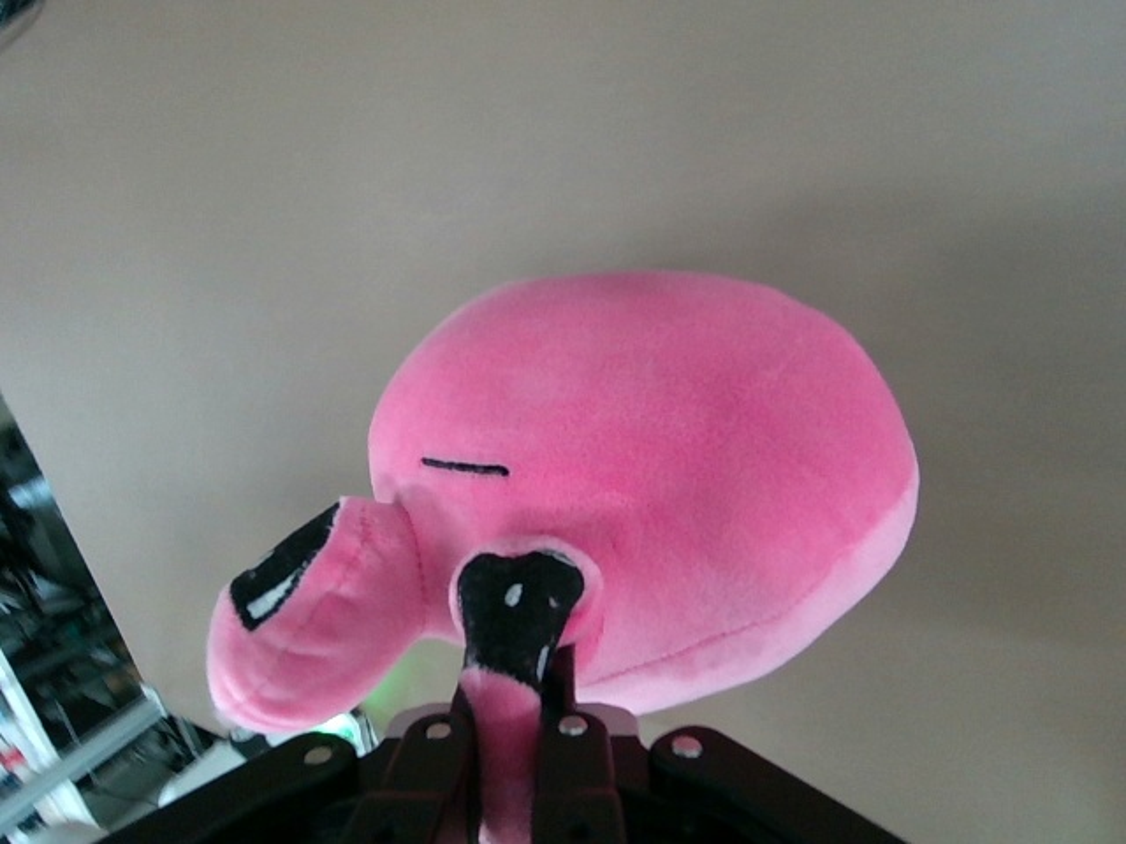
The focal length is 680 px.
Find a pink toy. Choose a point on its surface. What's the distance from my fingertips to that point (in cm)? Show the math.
Where the fingertips would meet: pixel (522, 672), depth ~ 16.4 cm
Pink toy: pixel (674, 435), depth ~ 22.1 cm
Ahead = object depth - fingertip depth = 22.1 - 16.4 = 5.7 cm
Right of the fingertips ~ 4.6 cm
Down from the fingertips ~ -5.6 cm
Straight-line distance = sqrt(ahead**2 + right**2 + down**2) = sqrt(5.7**2 + 4.6**2 + (-5.6)**2) = 9.2 cm
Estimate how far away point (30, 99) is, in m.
0.867
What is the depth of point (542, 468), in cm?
21.5
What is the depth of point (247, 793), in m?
0.100
